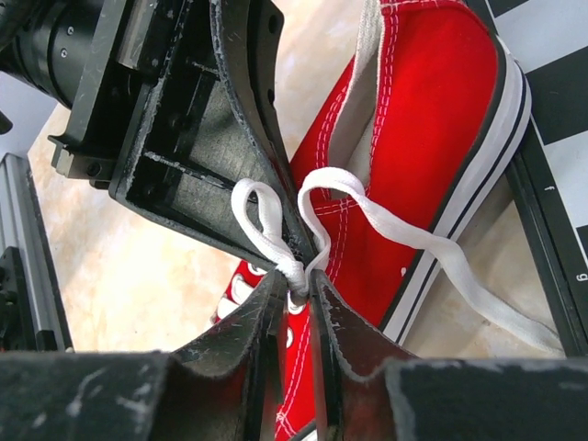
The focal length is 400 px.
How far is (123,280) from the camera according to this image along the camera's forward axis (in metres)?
0.346

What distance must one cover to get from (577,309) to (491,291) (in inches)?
1.49

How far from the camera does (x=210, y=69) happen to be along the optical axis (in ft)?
0.510

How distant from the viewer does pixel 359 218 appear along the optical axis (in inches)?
6.37

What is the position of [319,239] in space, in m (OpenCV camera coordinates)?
(0.010, 0.007, 0.154)

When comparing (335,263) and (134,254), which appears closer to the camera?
(335,263)

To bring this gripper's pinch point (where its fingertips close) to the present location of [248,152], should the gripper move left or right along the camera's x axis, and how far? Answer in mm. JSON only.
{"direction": "left", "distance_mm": 19}

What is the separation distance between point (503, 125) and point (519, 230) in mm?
51

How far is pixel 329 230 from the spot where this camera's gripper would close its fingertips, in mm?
30

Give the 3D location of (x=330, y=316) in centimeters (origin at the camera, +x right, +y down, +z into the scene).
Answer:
(0.9, 2.3, 9.6)

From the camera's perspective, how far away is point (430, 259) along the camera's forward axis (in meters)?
0.159

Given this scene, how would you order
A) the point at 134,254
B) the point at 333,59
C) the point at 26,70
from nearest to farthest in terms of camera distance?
the point at 26,70 < the point at 333,59 < the point at 134,254

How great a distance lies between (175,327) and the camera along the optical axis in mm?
288

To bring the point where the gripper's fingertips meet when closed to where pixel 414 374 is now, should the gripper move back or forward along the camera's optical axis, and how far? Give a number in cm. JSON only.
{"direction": "back", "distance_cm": 11.7}

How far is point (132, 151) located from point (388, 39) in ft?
0.339

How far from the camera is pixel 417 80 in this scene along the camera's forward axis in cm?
14.4

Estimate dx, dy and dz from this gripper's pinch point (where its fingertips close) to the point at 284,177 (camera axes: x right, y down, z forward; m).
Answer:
(-0.005, -0.038, 0.005)

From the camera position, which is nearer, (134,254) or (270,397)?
(270,397)

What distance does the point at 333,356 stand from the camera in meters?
0.074

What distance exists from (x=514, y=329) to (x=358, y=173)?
0.302 feet

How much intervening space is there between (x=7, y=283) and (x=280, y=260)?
45.7cm

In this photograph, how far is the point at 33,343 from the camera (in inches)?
15.90

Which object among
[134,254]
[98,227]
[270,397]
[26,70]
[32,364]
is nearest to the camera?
[32,364]

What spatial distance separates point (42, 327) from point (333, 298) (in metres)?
0.415

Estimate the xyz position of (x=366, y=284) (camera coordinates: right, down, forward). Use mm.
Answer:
(29, 26, 159)

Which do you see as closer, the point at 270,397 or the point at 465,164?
the point at 270,397

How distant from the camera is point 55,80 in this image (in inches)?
6.65
